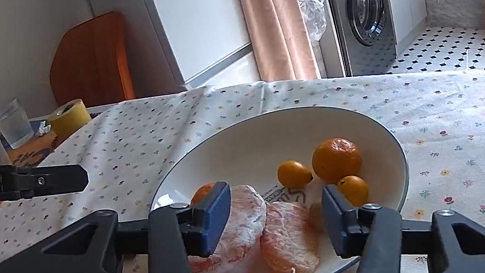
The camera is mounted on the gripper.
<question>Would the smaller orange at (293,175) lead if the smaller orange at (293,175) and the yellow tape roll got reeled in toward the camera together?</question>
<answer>yes</answer>
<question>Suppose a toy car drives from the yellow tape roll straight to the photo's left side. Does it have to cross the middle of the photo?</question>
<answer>no</answer>
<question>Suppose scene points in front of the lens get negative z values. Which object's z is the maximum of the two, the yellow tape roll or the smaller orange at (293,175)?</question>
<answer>the smaller orange</answer>
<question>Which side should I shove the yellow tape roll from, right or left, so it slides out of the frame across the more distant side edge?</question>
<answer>left</answer>
